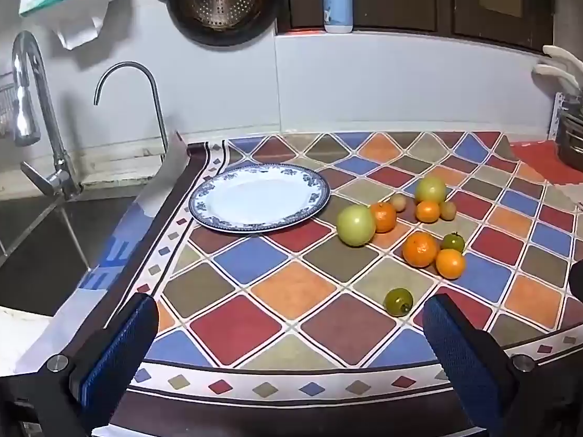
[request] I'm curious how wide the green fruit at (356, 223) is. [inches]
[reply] 1.9
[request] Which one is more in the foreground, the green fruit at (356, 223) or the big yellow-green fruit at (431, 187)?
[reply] green fruit
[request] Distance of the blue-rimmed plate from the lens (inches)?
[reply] 20.0
